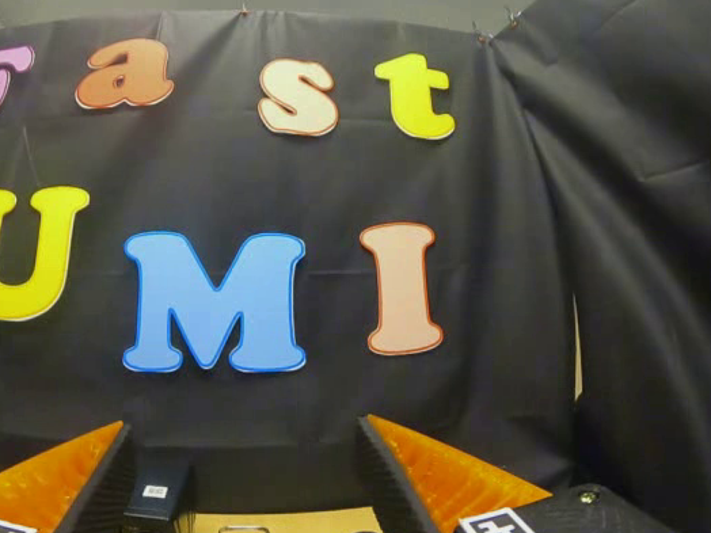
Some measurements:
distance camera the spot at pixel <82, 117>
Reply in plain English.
The spot at pixel <82, 117> lies at roughly 759 mm from the camera.
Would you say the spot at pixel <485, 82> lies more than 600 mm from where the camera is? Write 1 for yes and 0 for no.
1
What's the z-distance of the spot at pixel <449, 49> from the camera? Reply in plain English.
The camera sees the spot at pixel <449, 49> at a depth of 1128 mm.
